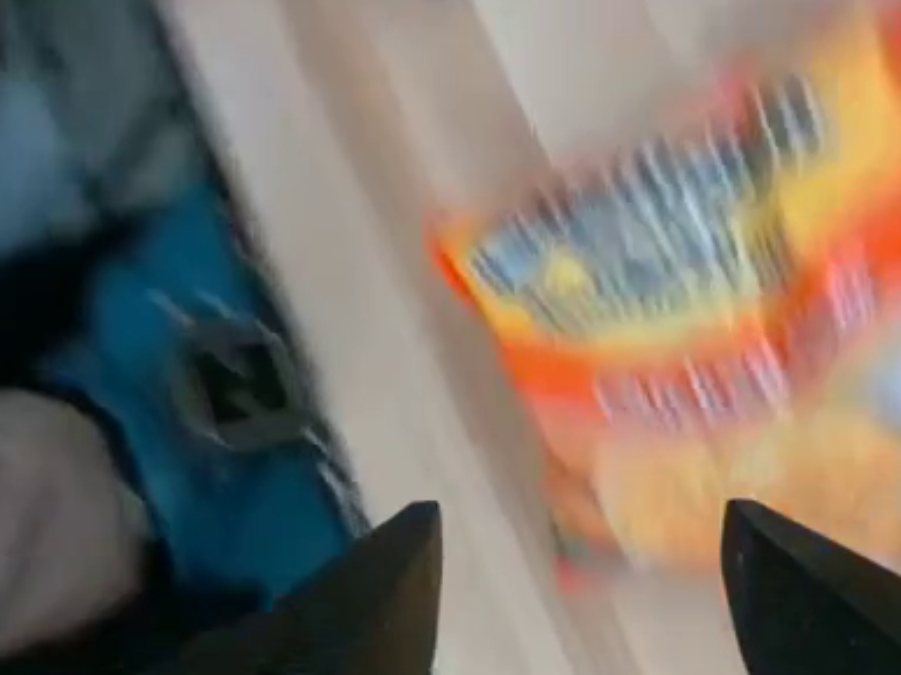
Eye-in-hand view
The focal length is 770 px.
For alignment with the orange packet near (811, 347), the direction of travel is right.
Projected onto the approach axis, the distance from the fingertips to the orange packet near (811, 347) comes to 6.1 centimeters.
